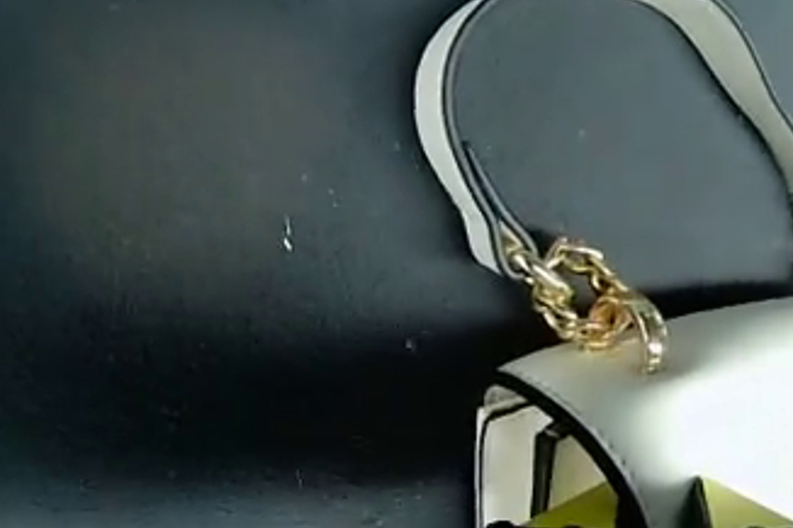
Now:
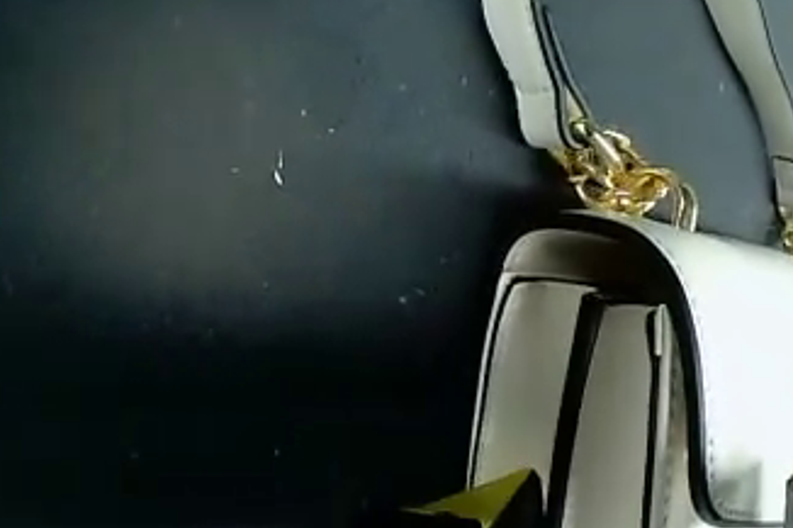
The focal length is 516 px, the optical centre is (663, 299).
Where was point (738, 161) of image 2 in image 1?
[763, 191]
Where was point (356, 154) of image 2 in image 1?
[358, 218]
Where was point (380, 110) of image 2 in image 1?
[379, 176]
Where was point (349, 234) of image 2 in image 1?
[356, 291]
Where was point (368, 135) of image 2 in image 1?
[369, 200]
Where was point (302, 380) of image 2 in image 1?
[319, 418]
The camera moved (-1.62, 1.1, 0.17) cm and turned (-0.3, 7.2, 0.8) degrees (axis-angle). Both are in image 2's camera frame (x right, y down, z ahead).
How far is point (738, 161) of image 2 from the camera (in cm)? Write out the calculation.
Match in image 1: (763, 191)
Lens distortion: small
Corrected for the turn = (763, 191) rotated by (0.3, -7.2, -0.8) degrees = (696, 189)
Parallax in x = 696 - 738 = -42 px
Pixels from centre = 696 - 663 = 33 px
Depth = (focal length * move right - pixels from centre * move ahead) / parallax = (516 * (-1.62) - 33 * 0.17) / (-42) = (-835.92 - 5.61) / (-42) = -841.53 / (-42) = 20.0 cm
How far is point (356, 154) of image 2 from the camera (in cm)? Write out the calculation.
Match in image 1: (358, 218)
Lens distortion: too large to triangulate
Depth ≈ 8.1 cm
